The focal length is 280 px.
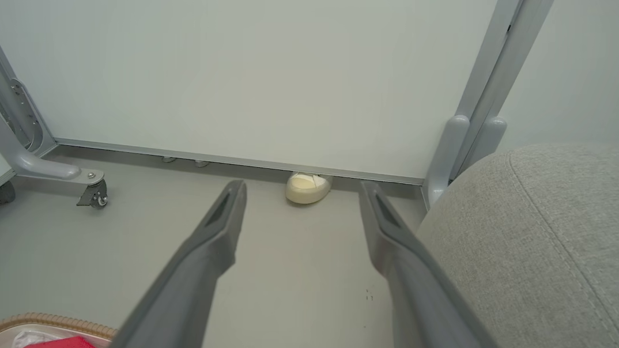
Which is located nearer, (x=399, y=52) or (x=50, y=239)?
(x=399, y=52)

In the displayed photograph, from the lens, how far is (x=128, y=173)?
0.71 meters

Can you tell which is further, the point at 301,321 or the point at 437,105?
the point at 437,105

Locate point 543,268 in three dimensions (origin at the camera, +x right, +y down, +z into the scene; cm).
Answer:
(15.8, 6.4, 19.8)

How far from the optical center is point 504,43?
17.91 inches

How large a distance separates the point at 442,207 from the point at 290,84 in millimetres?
339

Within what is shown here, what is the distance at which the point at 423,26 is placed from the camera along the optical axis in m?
0.44

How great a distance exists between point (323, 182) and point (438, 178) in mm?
239

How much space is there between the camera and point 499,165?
11.17 inches

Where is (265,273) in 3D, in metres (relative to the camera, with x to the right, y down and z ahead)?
(-0.081, 0.181, 0.519)

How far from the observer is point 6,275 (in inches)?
18.76

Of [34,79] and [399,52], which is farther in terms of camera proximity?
[34,79]

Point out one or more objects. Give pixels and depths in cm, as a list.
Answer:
- seat [558, 258]: 19.5 cm

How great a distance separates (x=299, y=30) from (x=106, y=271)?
21.83 inches

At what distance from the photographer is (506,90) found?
19.51 inches

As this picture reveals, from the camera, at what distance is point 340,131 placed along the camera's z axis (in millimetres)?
577

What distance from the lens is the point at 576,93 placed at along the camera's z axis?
1.588 feet

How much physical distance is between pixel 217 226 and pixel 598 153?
33.1 centimetres
